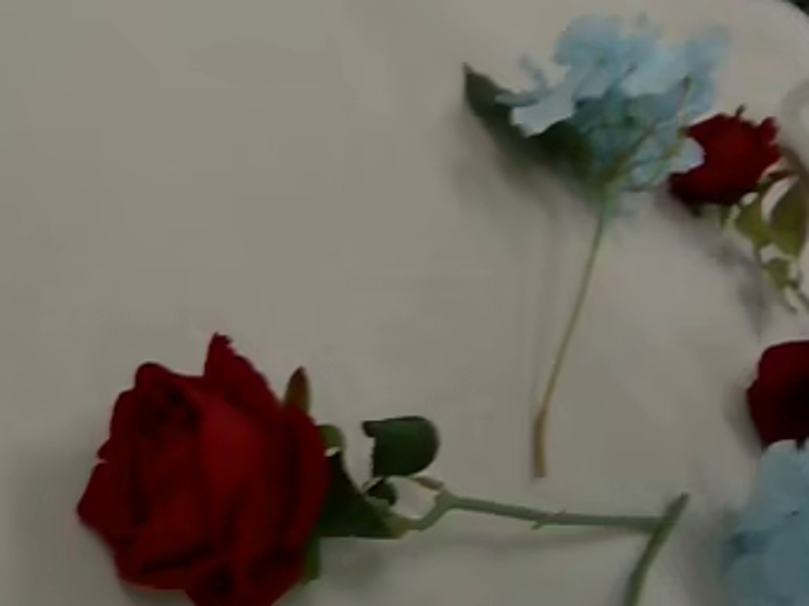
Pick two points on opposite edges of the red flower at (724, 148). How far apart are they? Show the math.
True span ≈ 6.5 cm
Endpoints: (724, 115), (724, 203)
Apparent span = 203 − 115 = 88 px
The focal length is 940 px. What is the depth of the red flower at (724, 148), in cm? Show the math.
Depth = focal length × true span / apparent span = 940 × 6.5 / 88 = 69.4 cm
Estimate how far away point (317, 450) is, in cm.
29.7
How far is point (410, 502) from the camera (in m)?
0.402
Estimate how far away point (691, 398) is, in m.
0.564
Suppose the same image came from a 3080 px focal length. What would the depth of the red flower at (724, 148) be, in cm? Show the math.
Depth = focal length × true span / apparent span = 3080 × 6.5 / 88 = 227.5 cm
